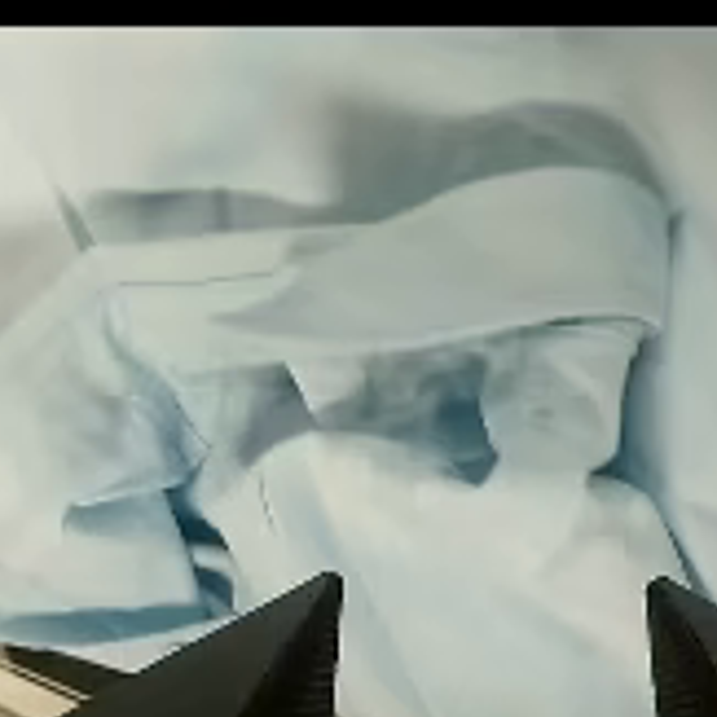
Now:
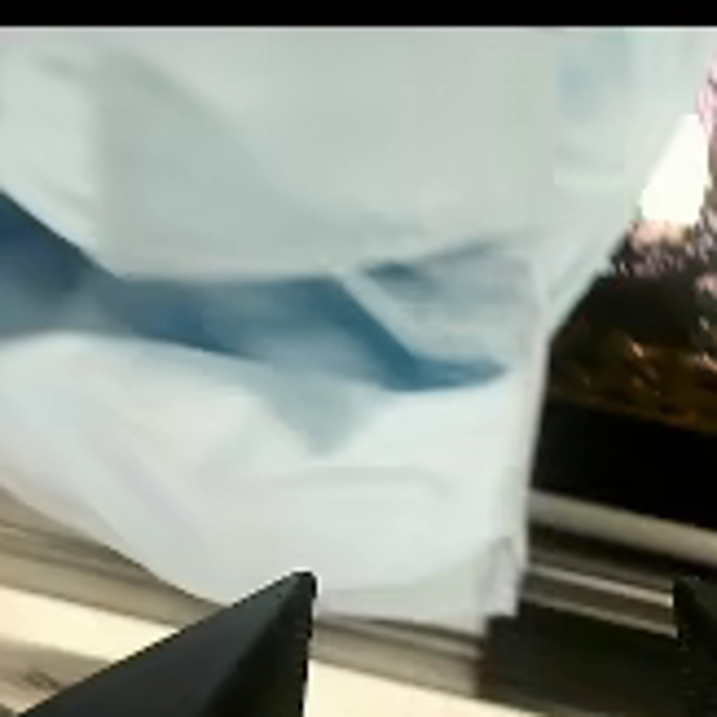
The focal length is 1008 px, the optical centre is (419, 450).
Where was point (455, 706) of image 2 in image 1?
out of view
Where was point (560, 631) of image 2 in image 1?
out of view
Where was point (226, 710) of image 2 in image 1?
on the gripper
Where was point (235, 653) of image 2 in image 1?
on the gripper
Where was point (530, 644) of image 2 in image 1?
out of view
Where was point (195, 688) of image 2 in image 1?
on the gripper
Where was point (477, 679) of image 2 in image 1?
out of view
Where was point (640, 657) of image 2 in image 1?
out of view
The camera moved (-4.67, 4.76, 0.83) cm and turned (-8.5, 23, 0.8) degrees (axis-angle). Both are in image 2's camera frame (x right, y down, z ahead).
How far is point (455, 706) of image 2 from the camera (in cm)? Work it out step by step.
Same point in image 1: out of view, so can't triangulate
Depth by eye ≈ 40.0 cm
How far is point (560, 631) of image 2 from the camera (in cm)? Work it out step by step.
Same point in image 1: out of view, so can't triangulate
Depth by eye ≈ 37.0 cm
